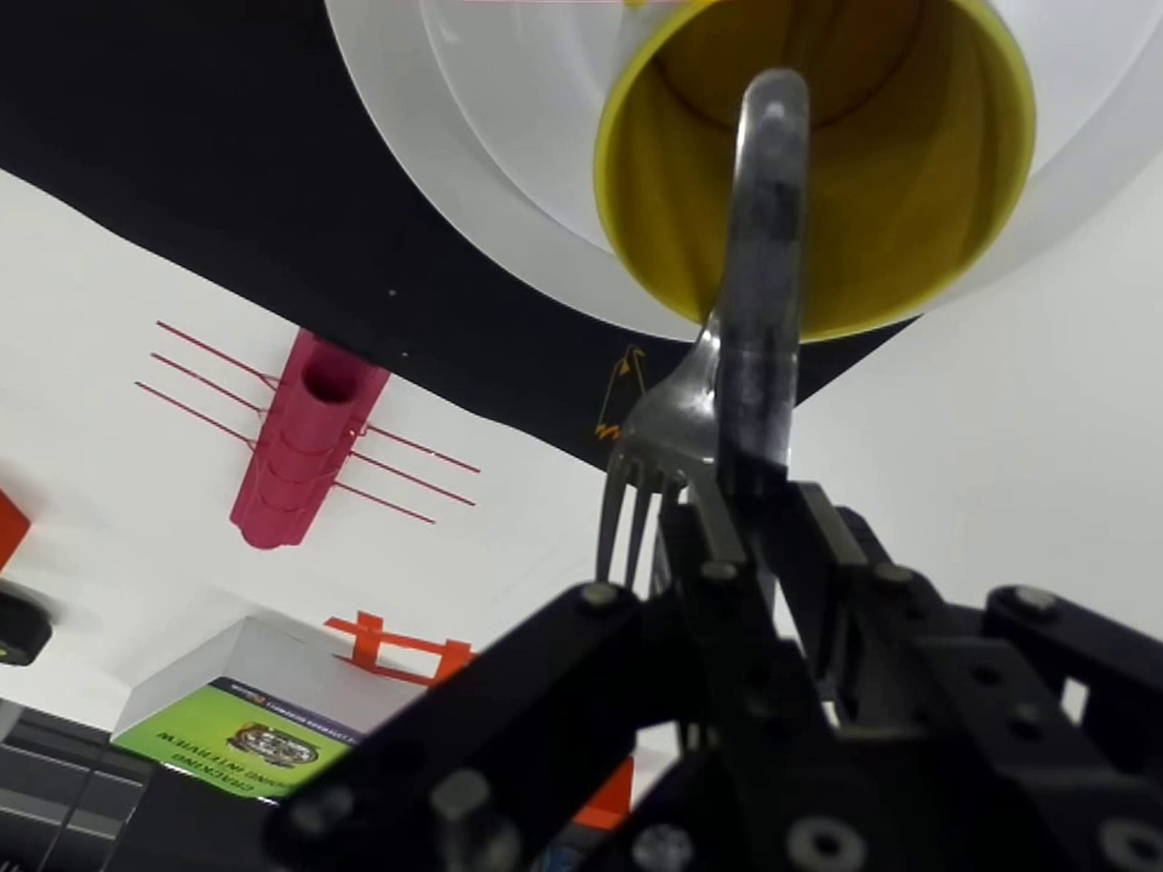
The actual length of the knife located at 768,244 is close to 80 mm.
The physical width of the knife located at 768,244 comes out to 15 mm.
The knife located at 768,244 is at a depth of 156 mm.
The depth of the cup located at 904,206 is 197 mm.
